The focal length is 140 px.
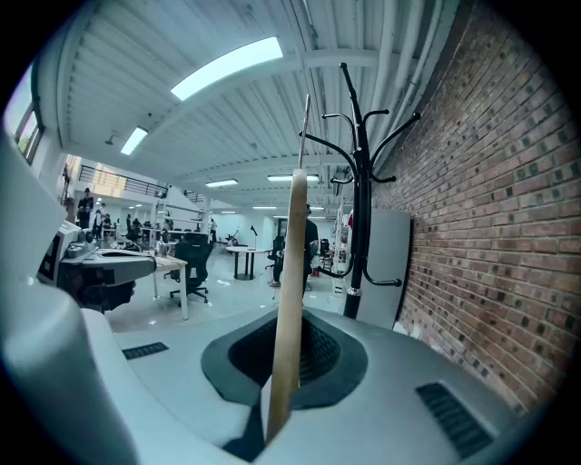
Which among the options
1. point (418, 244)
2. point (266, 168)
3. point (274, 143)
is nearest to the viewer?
point (418, 244)

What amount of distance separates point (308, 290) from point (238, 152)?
11.510ft

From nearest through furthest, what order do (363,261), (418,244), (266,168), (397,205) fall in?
(363,261) → (418,244) → (397,205) → (266,168)

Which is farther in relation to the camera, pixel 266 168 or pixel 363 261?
pixel 266 168

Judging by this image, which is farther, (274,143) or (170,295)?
(274,143)

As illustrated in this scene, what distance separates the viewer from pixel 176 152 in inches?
96.60

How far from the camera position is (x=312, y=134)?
2.075 m

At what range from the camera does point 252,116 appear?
5.649ft

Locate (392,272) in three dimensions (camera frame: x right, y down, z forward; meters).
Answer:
(0.979, 0.367, 1.131)

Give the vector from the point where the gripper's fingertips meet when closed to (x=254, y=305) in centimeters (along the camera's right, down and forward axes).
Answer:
(-60.1, 112.3, 196.3)

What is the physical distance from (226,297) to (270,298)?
0.792 metres

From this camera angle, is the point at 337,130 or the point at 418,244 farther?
the point at 337,130

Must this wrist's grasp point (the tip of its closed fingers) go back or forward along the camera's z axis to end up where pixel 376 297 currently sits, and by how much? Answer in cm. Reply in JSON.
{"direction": "forward", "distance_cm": 104.8}

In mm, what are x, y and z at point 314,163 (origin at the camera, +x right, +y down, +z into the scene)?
(485, -1506, 2690)

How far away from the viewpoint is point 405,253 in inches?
43.79

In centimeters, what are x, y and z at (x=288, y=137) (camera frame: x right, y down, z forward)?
(-6.2, -176.8, 220.7)

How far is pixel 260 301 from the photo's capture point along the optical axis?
86.96 inches

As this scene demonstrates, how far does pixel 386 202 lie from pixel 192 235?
2.887 meters

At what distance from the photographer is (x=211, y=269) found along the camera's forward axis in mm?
3650

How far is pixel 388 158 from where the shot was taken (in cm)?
175.9

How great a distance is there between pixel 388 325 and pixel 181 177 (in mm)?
6419

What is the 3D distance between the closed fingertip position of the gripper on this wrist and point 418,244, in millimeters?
1513

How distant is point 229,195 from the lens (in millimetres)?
4601

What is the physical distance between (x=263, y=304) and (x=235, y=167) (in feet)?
10.775

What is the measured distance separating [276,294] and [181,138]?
12.339 ft

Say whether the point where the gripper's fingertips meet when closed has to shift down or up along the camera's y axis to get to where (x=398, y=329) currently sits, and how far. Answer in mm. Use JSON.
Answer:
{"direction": "down", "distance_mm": 924}

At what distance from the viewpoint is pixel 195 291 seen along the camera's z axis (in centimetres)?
188.2
